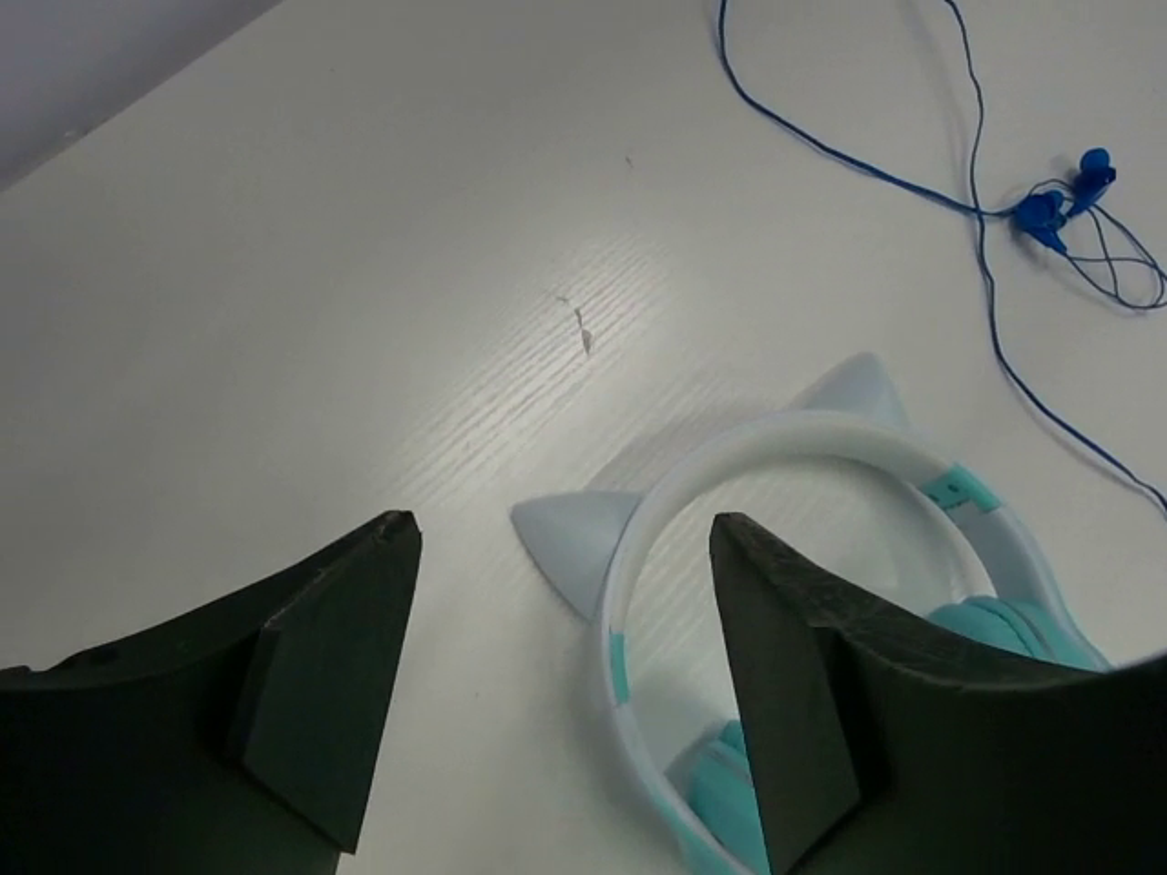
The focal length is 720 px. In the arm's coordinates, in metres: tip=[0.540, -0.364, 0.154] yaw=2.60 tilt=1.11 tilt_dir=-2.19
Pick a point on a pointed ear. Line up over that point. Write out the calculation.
Pointed ear: pixel (569, 533)
Spot straight below the gripper: (523, 561)
Gap right in the picture ≈ 0.017 m
Gap up in the picture ≈ 0.012 m
Picture right, in the arm's axes = (cos(yaw), sin(yaw)) = (cos(2.60), sin(2.60)) = (-0.857, 0.516)
Picture up, in the arm's axes = (-sin(yaw), cos(yaw)) = (-0.516, -0.857)
Move = gap right * picture right + gap up * picture up = 0.017 * (-0.857, 0.516) + 0.012 * (-0.516, -0.857) = (-0.021, -0.002) m
Goal = tip + move = (0.540, -0.364) + (-0.021, -0.002) = (0.519, -0.366) m
Length of the move = sqrt((-0.021)^2 + (-0.002)^2) = 0.021 m
Already lined up (within 0.02 m)? 0.021 >= 0.02, so no
